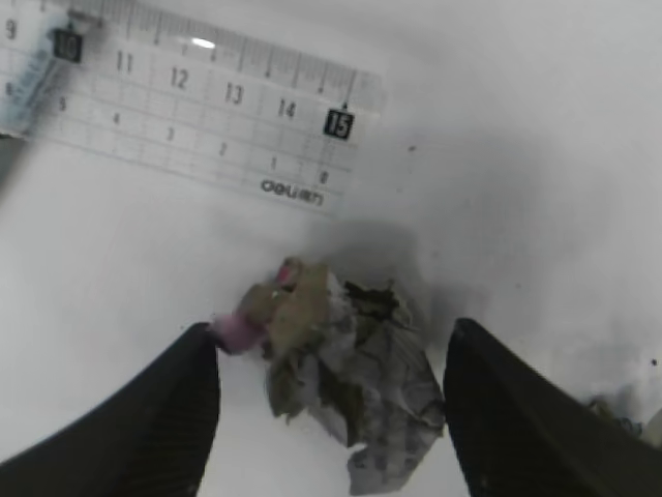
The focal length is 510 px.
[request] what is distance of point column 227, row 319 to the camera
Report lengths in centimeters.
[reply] 11.9
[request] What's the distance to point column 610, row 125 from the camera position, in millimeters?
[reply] 104
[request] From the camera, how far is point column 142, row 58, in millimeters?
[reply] 92
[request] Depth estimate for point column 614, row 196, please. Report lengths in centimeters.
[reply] 11.0
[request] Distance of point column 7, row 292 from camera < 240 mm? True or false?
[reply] true
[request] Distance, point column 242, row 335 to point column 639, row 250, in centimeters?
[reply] 9.1
